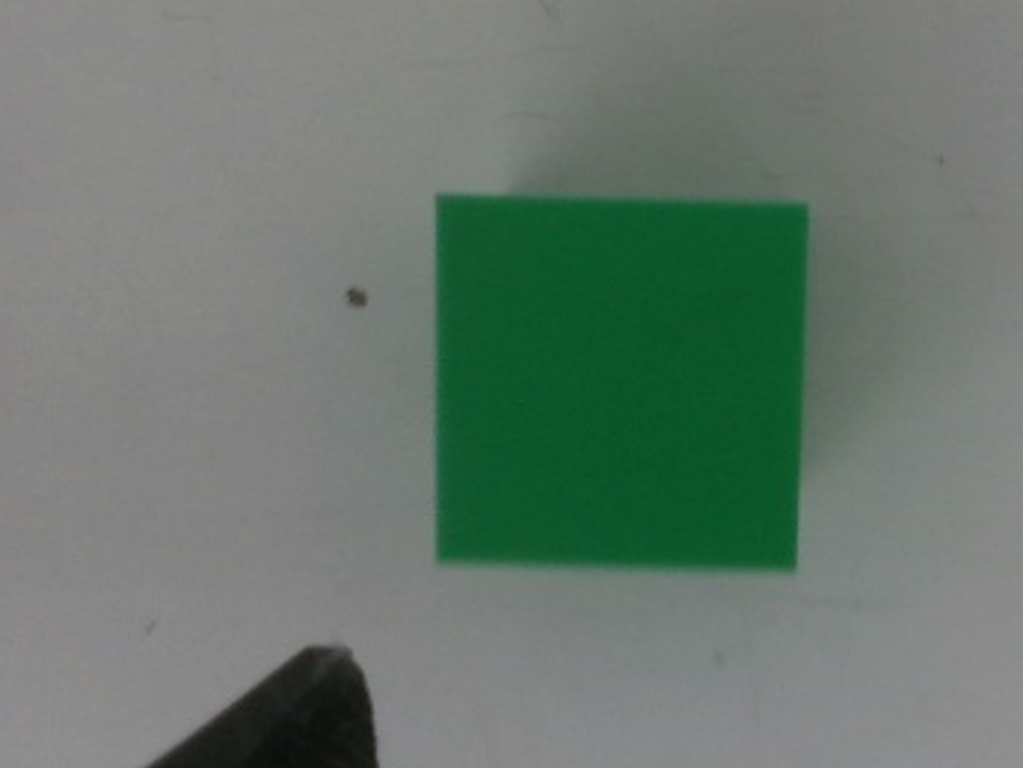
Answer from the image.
Determine whether the green cube is narrower than 20mm.
1. No
2. Yes
1.
Can you tell how far the green cube is from the camera?
1. 467mm
2. 182mm
3. 292mm
4. 747mm
2.
